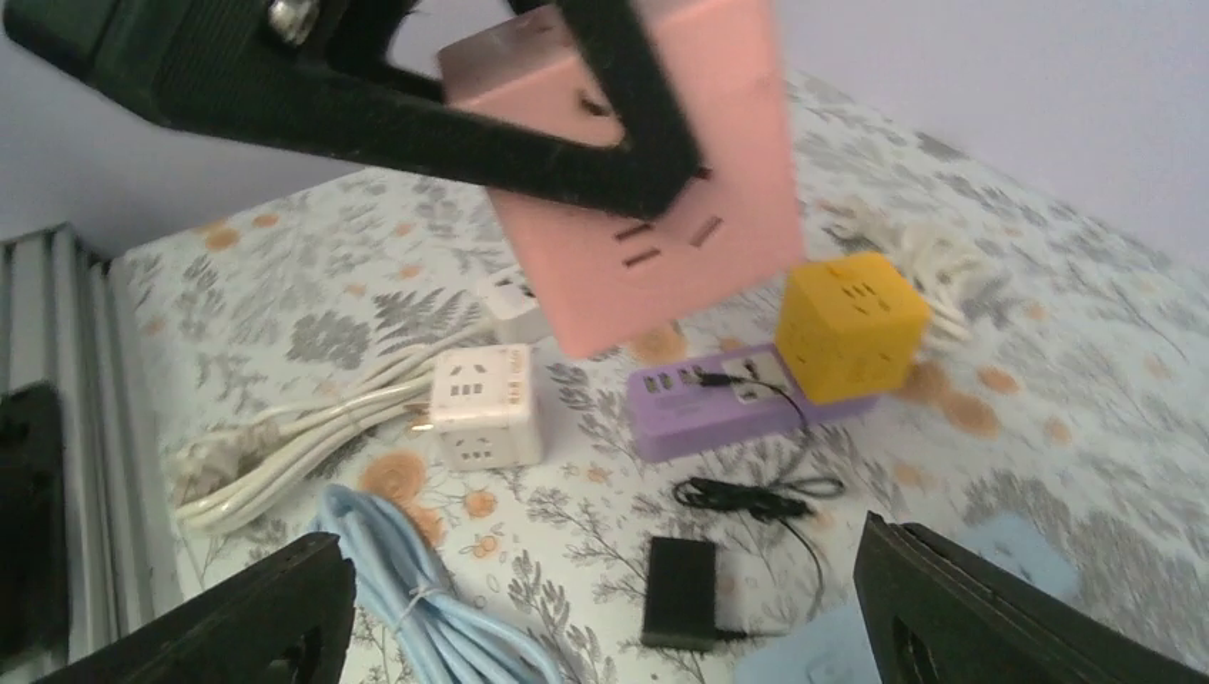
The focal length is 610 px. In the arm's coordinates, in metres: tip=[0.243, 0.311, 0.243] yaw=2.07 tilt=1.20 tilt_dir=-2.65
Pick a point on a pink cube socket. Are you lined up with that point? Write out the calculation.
Pink cube socket: at (623, 274)
Spot straight below the gripper: below the picture
Error right in the picture ≈ 0.001 m
Error up in the picture ≈ 0.058 m
Picture right, in the arm's axes = (cos(yaw), sin(yaw)) = (cos(2.07), sin(2.07)) = (-0.479, 0.878)
Picture up, in the arm's axes = (-sin(yaw), cos(yaw)) = (-0.878, -0.479)
Move = error right * picture right + error up * picture up = 0.001 * (-0.479, 0.878) + 0.058 * (-0.878, -0.479) = (-0.051, -0.027) m
Target = tip + move = (0.243, 0.311) + (-0.051, -0.027) = (0.192, 0.284) m
Distance to move = sqrt((-0.051)^2 + (-0.027)^2) = 0.058 m
Lined up (within 0.02 m)? 0.058 >= 0.02, so no
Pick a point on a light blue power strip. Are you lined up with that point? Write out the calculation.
Light blue power strip: at (824, 651)
Spot straight below the gripper: below the picture
Error right in the picture ≈ 0.094 m
Error up in the picture ≈ 0.049 m
Picture right, in the arm's axes = (cos(yaw), sin(yaw)) = (cos(2.07), sin(2.07)) = (-0.479, 0.878)
Picture up, in the arm's axes = (-sin(yaw), cos(yaw)) = (-0.878, -0.479)
Move = error right * picture right + error up * picture up = 0.094 * (-0.479, 0.878) + 0.049 * (-0.878, -0.479) = (-0.088, 0.059) m
Target = tip + move = (0.243, 0.311) + (-0.088, 0.059) = (0.155, 0.370) m
Distance to move = sqrt((-0.088)^2 + 0.059^2) = 0.106 m
Lined up (within 0.02 m)? 0.106 >= 0.02, so no
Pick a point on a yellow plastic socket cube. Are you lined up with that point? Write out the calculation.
Yellow plastic socket cube: at (854, 309)
Spot straight below the gripper: below the picture
Error right in the picture ≈ 0.125 m
Error up in the picture ≈ 0.198 m
Picture right, in the arm's axes = (cos(yaw), sin(yaw)) = (cos(2.07), sin(2.07)) = (-0.479, 0.878)
Picture up, in the arm's axes = (-sin(yaw), cos(yaw)) = (-0.878, -0.479)
Move = error right * picture right + error up * picture up = 0.125 * (-0.479, 0.878) + 0.198 * (-0.878, -0.479) = (-0.234, 0.015) m
Target = tip + move = (0.243, 0.311) + (-0.234, 0.015) = (0.009, 0.326) m
Distance to move = sqrt((-0.234)^2 + 0.015^2) = 0.234 m
Lined up (within 0.02 m)? 0.234 >= 0.02, so no
